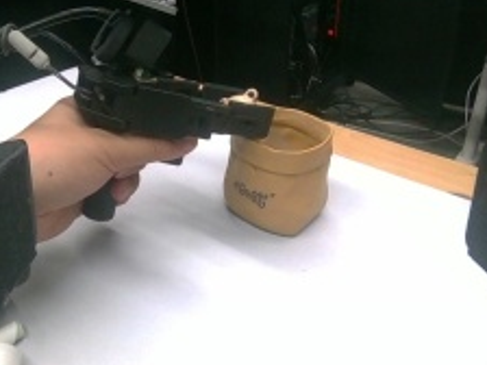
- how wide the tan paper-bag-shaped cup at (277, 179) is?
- 0.075 m
